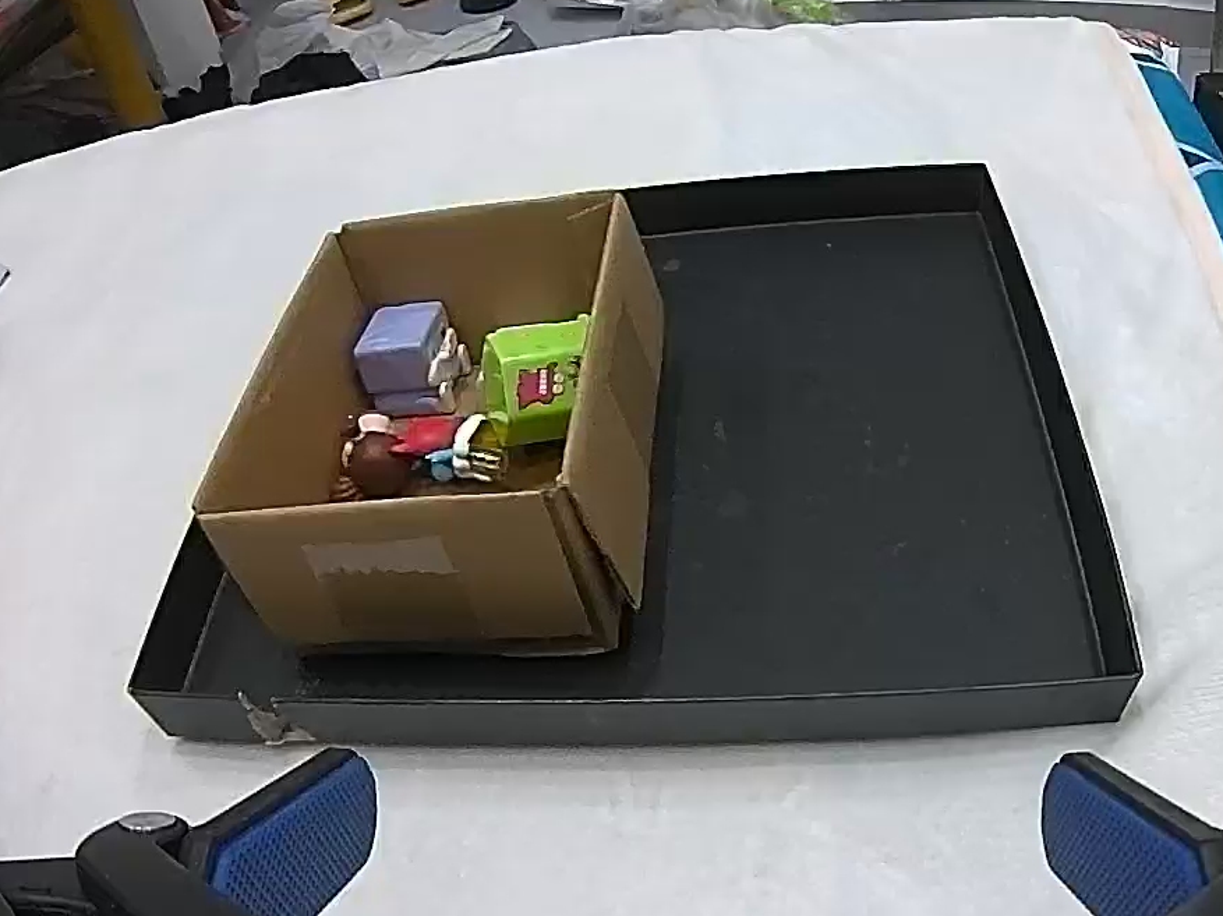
(1) How far do you reckon the purple cube located at column 399, row 340 is from the shallow black tray located at column 880, row 529? Answer in a sentence.
Solution: Measured in 3D, the distance from the purple cube located at column 399, row 340 to the shallow black tray located at column 880, row 529 is 24.9 centimeters.
(2) whats closer to the camera the cardboard box located at column 538, row 561 or the shallow black tray located at column 880, row 529
Answer in a sentence.
Solution: Looking at the cardboard box located at column 538, row 561 and the shallow black tray located at column 880, row 529, what sits nearer the lens is the cardboard box.
(3) Please check if the cardboard box located at column 538, row 561's width goes beyond 30 centimeters. Reply YES or NO.
Solution: NO
(4) What's the depth of the purple cube located at column 399, row 340 in this frame? Answer in a sentence.
Solution: Relative to the camera, the purple cube located at column 399, row 340 sits at a depth of 48.9 centimeters.
